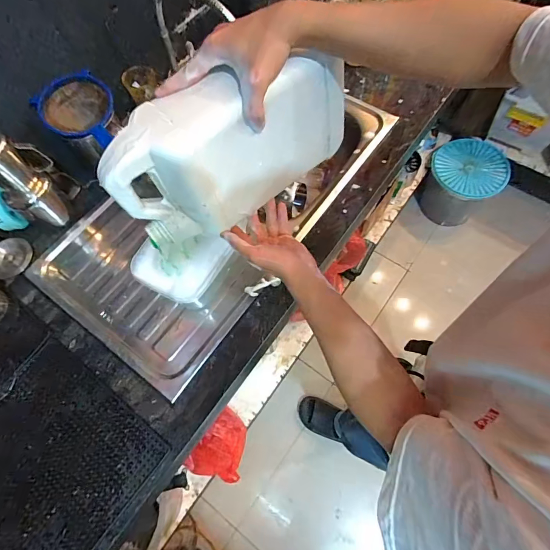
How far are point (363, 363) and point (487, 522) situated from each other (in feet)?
0.668

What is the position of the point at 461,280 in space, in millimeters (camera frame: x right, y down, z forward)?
(815, 23, 1570)

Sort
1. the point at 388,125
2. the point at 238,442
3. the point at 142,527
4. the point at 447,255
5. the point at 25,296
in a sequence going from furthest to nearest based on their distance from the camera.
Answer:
the point at 447,255, the point at 238,442, the point at 142,527, the point at 388,125, the point at 25,296

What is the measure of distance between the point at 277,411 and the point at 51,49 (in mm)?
1262

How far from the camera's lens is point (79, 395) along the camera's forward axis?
1.967ft

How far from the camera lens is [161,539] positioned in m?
1.107

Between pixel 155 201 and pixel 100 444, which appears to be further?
pixel 100 444

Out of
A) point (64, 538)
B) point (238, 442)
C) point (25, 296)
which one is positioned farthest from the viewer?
point (238, 442)

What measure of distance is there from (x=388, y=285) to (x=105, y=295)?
1.222m

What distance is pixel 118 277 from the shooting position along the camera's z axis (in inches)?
27.18

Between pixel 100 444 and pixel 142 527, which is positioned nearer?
pixel 100 444

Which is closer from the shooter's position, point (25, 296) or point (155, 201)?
point (155, 201)

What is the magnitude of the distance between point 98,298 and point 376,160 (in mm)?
625

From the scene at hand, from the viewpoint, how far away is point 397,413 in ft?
1.266

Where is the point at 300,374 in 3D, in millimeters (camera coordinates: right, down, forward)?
(104, 401, 1453)

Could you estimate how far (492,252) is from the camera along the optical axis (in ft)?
5.791

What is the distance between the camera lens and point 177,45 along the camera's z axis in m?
0.846

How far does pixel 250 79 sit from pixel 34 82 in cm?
53.7

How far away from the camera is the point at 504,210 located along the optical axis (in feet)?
5.670

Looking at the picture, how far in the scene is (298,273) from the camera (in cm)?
48.1

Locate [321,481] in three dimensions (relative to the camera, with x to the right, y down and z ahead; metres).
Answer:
(0.169, 0.751, 1.309)

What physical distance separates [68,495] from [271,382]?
772 mm

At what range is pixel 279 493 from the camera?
1.304 metres
